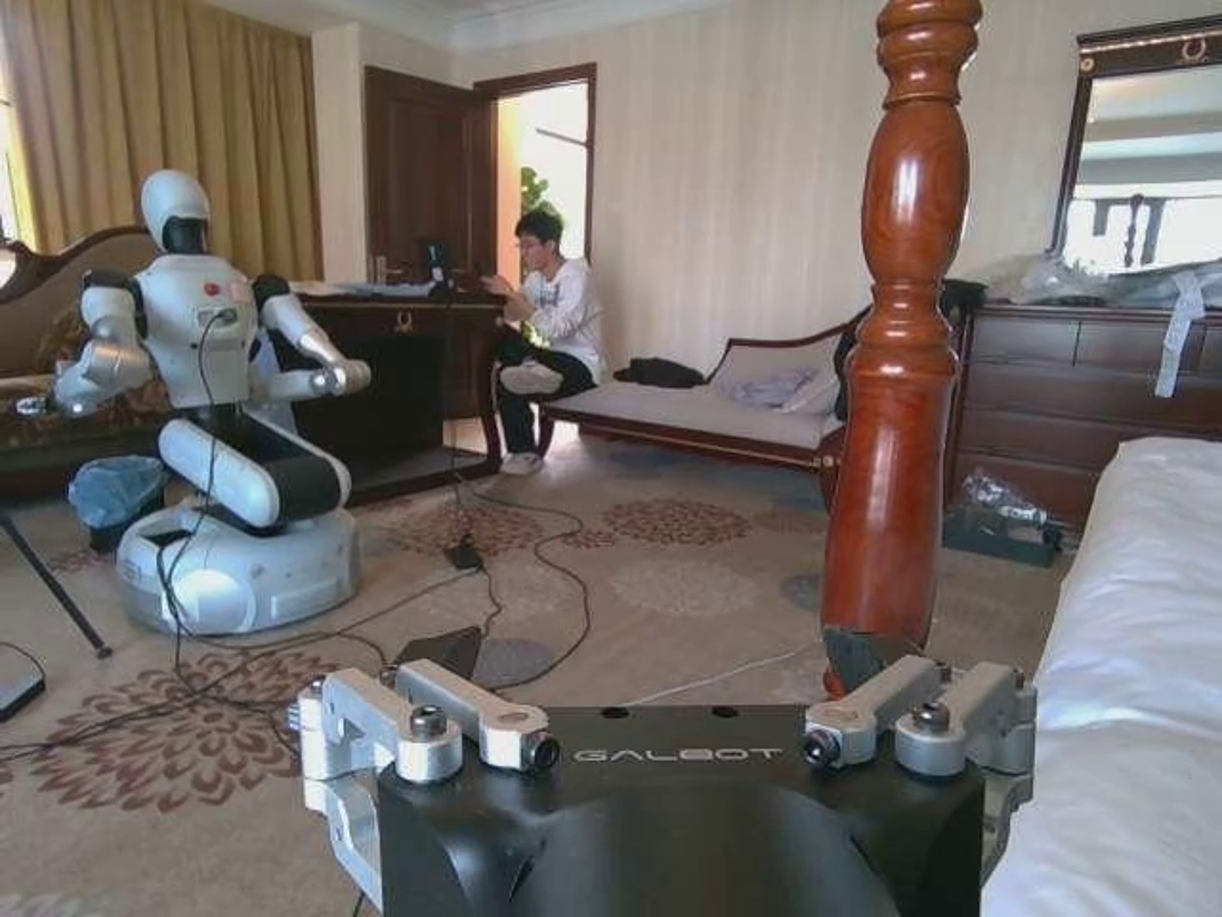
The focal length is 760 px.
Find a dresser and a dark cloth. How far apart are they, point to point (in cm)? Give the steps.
Dresser: pixel (1058, 377), depth ≈ 276.3 cm
Dark cloth: pixel (646, 371), depth ≈ 404.8 cm
Gap across the image ≈ 148.2 cm
Depth gap = 404.8 − 276.3 = 128.5 cm
Distance = √(gap across the image² + depth gap²) = √(148.2² + 128.5²) = 196.2 cm
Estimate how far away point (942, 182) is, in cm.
56.8
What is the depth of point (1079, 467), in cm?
275.7
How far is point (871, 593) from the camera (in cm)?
64.3
